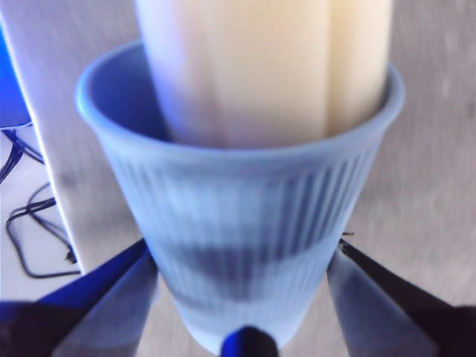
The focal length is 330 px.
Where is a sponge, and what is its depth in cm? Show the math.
Location: (260, 67)
Edges: (152, 74), (385, 74)
Apparent span = 385 - 152 = 233 px
Physical span: about 8.2 cm
Distance from the camera = focal length * physical span / apparent span = 330 * 8.2 / 233 = 11.6 cm
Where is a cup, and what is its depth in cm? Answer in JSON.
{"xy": [245, 216], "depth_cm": 7.0}
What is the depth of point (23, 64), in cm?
12.6
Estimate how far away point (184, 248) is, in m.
0.080
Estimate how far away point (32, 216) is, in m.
0.946
